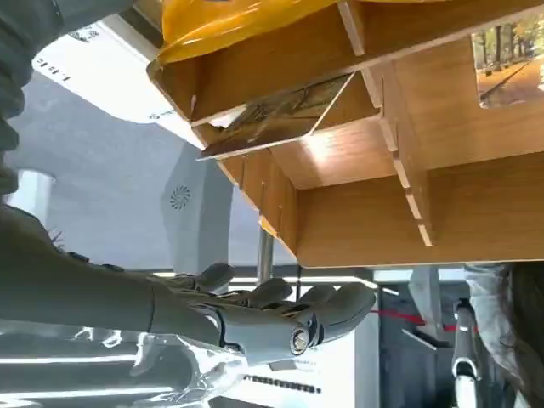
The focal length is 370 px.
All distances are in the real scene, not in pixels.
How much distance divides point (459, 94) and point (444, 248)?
89mm

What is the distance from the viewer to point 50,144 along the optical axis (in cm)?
215.7

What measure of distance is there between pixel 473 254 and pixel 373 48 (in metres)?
0.136

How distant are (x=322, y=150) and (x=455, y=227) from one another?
0.096 meters

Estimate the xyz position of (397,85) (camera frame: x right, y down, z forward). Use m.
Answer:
(0.066, -0.062, 0.195)

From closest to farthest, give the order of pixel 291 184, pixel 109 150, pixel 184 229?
pixel 291 184 < pixel 184 229 < pixel 109 150

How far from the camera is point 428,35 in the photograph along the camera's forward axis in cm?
13.7

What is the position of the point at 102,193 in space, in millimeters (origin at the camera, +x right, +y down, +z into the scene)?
(-1366, -86, 2917)

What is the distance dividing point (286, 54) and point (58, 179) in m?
2.992

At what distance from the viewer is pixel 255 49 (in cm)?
18.9

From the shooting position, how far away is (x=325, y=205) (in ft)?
0.907

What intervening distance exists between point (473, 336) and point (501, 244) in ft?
6.095

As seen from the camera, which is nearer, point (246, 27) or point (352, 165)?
point (246, 27)

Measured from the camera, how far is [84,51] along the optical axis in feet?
0.729

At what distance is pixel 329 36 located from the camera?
164 millimetres

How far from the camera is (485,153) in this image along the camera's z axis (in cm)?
22.2

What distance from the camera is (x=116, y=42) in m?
0.213

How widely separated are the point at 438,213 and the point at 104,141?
2.162 m

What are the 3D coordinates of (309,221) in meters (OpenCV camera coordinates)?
(0.028, 0.013, 0.279)

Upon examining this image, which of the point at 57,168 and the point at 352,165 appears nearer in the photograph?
the point at 352,165

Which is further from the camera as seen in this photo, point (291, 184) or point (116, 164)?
point (116, 164)

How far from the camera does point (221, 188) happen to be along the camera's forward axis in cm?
140.8

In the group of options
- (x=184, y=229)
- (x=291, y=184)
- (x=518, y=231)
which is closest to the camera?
(x=518, y=231)
